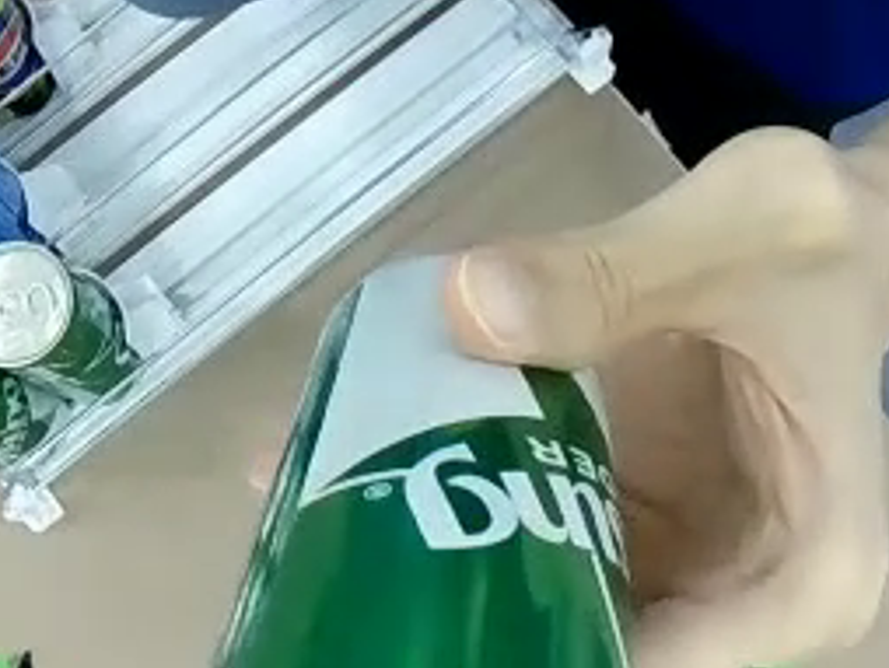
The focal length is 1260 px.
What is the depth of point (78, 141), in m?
0.654
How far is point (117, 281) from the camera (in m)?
0.637
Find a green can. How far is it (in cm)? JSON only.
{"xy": [47, 320], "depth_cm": 49.9}
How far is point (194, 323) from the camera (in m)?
0.632
